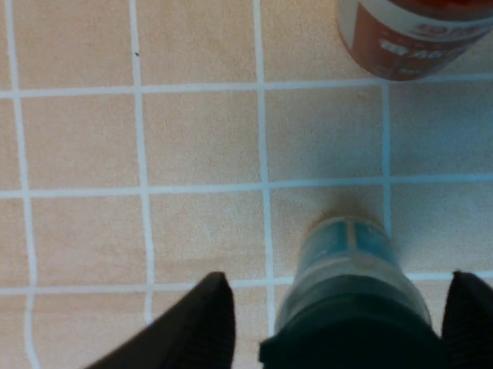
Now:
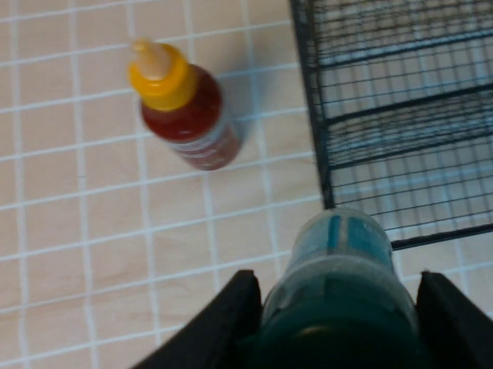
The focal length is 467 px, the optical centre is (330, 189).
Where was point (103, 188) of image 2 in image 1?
[183, 86]
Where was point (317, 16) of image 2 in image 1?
out of view
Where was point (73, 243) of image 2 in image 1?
[121, 188]
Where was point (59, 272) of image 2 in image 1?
[95, 238]
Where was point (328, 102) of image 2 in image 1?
out of view
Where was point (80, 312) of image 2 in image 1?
[131, 316]
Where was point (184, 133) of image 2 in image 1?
out of view
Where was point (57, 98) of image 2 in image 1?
out of view
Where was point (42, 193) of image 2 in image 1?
[62, 78]
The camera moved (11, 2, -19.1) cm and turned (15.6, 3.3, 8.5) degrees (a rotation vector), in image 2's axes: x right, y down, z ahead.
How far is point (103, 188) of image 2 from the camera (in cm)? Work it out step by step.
Match in image 1: (183, 86)
Lens distortion: small
Without the rotation = (183, 86) rotated by (-15.6, -3.3, -8.5) degrees = (151, 238)
Shift in y = 238 − 188 = 50 px
Pixels from centre = 238 − 189 = 49 px
Depth = (focal length × move down − pixels from centre × move ahead) ÷ shift = (467 × 2 − 49 × (-19.1)) ÷ 50 = (934 − (-935.9)) ÷ 50 = 1869.9 ÷ 50 = 37.4 cm
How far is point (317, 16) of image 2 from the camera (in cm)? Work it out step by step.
Match in image 1: out of view, so can't triangulate
Depth by eye ≈ 40.3 cm
